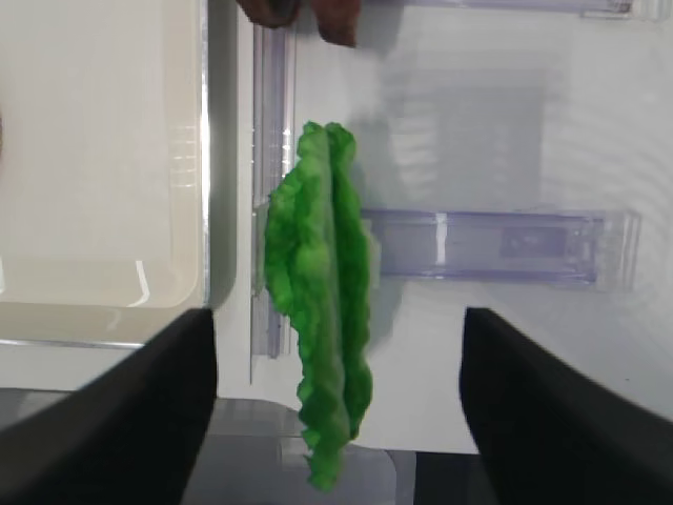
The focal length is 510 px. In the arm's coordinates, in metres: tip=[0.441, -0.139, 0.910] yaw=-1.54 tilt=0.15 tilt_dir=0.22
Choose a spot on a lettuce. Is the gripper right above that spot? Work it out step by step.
Lettuce: pixel (321, 316)
Going straight down, the gripper lands at: (338, 333)
Error right in the image: about -0.004 m
Error up in the image: about 0.004 m
Image right, in the arm's axes = (cos(yaw), sin(yaw)) = (cos(-1.54), sin(-1.54)) = (0.031, -1.000)
Image up, in the arm's axes = (-sin(yaw), cos(yaw)) = (1.000, 0.031)
Move = error right * image right + error up * image up = -0.004 * (0.031, -1.000) + 0.004 * (1.000, 0.031) = (0.004, 0.004) m
New position = tip + move = (0.441, -0.139) + (0.004, 0.004) = (0.445, -0.135) m
Distance to move = sqrt(0.004^2 + 0.004^2) = 0.006 m
Lined up (within 0.02 m)? 0.006 < 0.02, so yes
